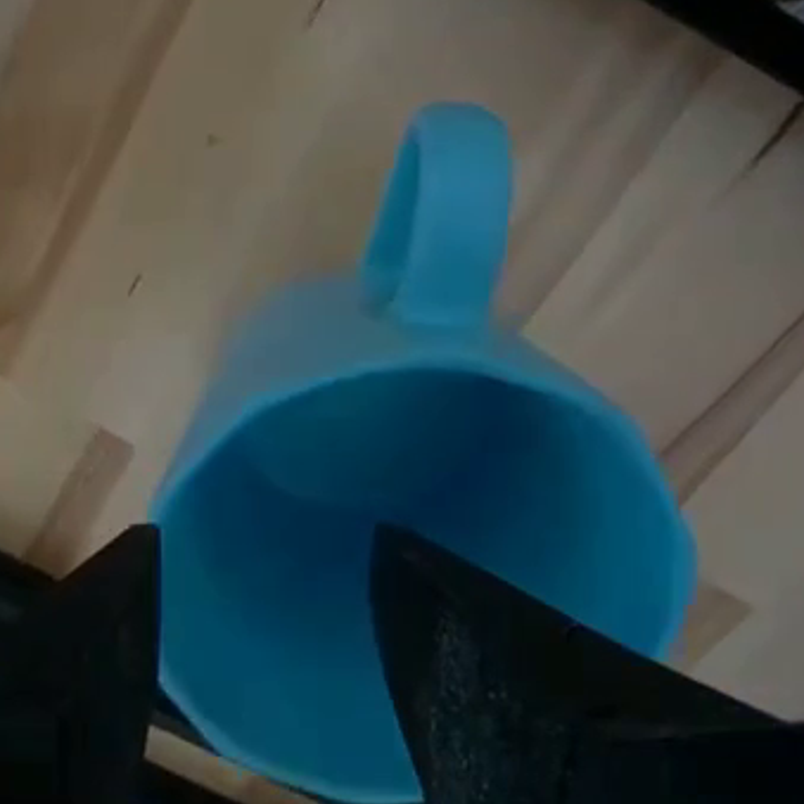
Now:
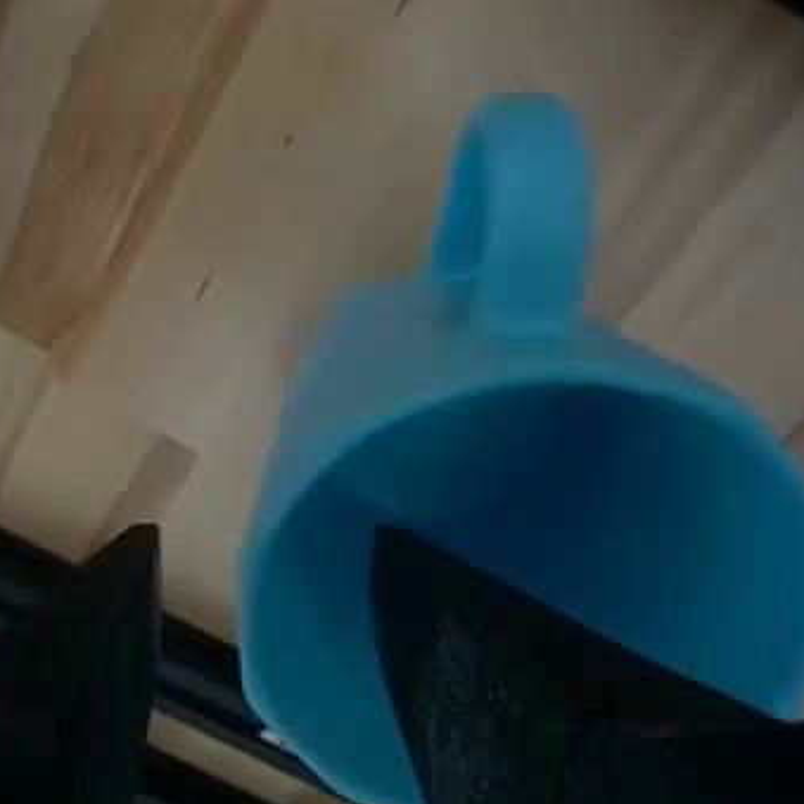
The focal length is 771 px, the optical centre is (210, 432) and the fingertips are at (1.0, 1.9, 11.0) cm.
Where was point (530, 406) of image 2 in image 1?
[422, 392]
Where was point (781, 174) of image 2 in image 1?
[666, 182]
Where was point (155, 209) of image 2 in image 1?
[86, 208]
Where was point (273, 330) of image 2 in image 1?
[203, 329]
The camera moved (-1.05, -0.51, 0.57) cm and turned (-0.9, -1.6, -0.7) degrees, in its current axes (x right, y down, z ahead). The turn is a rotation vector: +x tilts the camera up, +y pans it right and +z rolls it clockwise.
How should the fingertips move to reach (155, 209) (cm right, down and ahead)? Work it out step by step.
Same point in image 1: (86, 208)
Lens distortion: small
Corrected for the turn = (86, 208) rotated by (0.9, 1.6, 0.7) degrees = (110, 194)
Parallax in x = 110 - 155 = -45 px
Pixels from centre = 110 - 210 = -100 px
Depth = (focal length × move right - pixels from centre × move ahead) / parallax = (771 × (-1.05) - (-100) × 0.57) / (-45) = (-809.55 - (-57)) / (-45) = -752.55 / (-45) = 16.7 cm
Right of the camera = (x - centre x) × depth / focal length = (155 - 210) × 16.7 / 771 = -1.2 cm
Down from the camera = (y - centre y) × depth / focal length = (209 - 432) × 16.7 / 771 = -4.8 cm
Offset = (right, down, depth) - fingertips = (-1.2, -4.8, 16.7) - (1.0, 1.9, 11.0) = (-2.2, -6.7, 5.7) cm
Between the fingers? no
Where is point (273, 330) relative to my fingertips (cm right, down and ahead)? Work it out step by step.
Same point in image 1: (203, 329)
Lens distortion: small
Corrected for the turn = (203, 329) rotated by (0.9, 1.6, 0.7) degrees = (226, 317)
Parallax in x = 226 - 273 = -47 px
Pixels from centre = 226 - 210 = 16 px
Depth = (focal length × move right - pixels from centre × move ahead) / parallax = (771 × (-1.05) - 16 × 0.57) / (-47) = (-809.55 - 9.12) / (-47) = -818.67 / (-47) = 17.4 cm
Right of the camera = (x - centre x) × depth / focal length = (273 - 210) × 17.4 / 771 = 1.4 cm
Down from the camera = (y - centre y) × depth / focal length = (330 - 432) × 17.4 / 771 = -2.3 cm
Offset = (right, down, depth) - fingertips = (1.4, -2.3, 17.4) - (1.0, 1.9, 11.0) = (0.4, -4.2, 6.4) cm
Between the fingers? no
